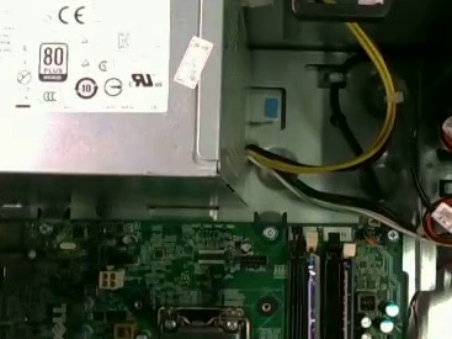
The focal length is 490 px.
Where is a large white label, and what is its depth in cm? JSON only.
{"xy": [46, 43], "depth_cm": 14.8}
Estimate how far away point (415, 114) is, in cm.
30.1
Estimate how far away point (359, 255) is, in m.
0.29
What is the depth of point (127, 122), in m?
0.15
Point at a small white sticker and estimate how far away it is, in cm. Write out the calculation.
Position in the image: (198, 49)
Opposite edges: (184, 85), (202, 40)
Size in the image = √((202 - 184)² + (85 - 40)²) = 48 px
Physical size ≈ 1.5 cm
Depth = focal length · physical size / size in the image = 490 · 1.5 / 48 = 15.3 cm
